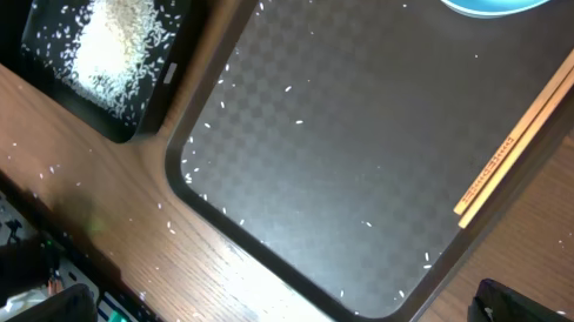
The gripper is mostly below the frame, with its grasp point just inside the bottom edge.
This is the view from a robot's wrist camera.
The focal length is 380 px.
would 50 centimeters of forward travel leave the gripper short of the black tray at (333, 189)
no

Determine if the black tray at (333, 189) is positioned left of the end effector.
no

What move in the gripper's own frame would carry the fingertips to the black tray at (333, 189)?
right by 5.2 centimeters, down by 9.0 centimeters, forward by 25.1 centimeters

